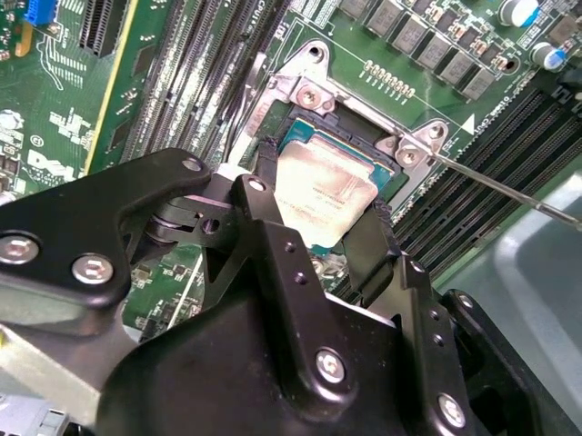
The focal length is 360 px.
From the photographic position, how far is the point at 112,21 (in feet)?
0.381

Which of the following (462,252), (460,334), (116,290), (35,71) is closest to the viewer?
(116,290)

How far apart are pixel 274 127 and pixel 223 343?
0.320 ft

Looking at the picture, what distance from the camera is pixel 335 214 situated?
0.153 metres

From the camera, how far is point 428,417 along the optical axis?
63 mm

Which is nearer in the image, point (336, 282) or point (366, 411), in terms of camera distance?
point (366, 411)

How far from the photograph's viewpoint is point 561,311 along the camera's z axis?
0.136m

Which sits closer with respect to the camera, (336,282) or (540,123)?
(540,123)

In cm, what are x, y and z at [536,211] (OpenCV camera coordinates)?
(11.1, -0.2, 16.1)

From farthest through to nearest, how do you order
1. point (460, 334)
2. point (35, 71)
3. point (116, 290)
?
point (35, 71)
point (460, 334)
point (116, 290)

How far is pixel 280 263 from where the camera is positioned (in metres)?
0.078

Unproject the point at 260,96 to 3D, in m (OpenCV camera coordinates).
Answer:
(-0.011, -0.045, 0.135)

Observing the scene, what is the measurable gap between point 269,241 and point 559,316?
0.124m

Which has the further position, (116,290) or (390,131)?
(390,131)

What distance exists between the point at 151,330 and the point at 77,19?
16.9 centimetres

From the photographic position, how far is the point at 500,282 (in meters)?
0.163

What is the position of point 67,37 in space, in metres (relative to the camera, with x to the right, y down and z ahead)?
(-0.078, -0.063, 0.126)

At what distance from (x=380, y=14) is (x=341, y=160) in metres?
0.051

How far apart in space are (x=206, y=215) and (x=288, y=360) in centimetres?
5.3

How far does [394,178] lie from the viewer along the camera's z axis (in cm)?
15.2

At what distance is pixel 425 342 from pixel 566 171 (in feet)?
0.392

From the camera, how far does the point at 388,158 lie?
145 millimetres

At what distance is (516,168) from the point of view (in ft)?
0.484
